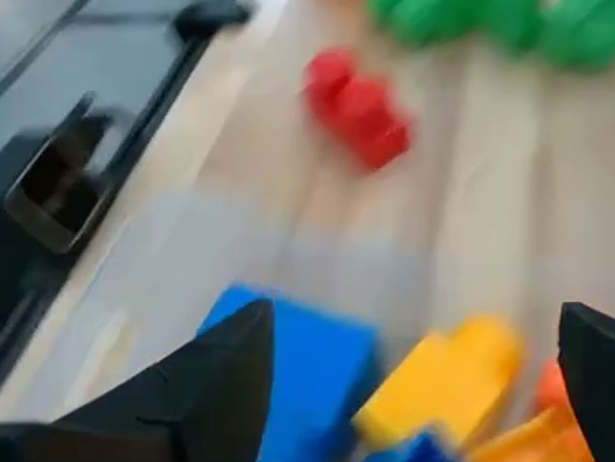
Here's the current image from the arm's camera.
Would the spot at <371, 416> be farther from the viewpoint than the spot at <445, 68>? Reply YES or NO.
NO
What distance is the spot at <277, 264> from the camera at?
about 25.5 centimetres
What's farther from the viewpoint: the spot at <264, 131> or the spot at <577, 89>?
the spot at <264, 131>
Where along the depth axis is the spot at <450, 127>, counting from the camera?
about 27.7 centimetres
Give me the depth of the spot at <426, 200>.
about 25.3 centimetres
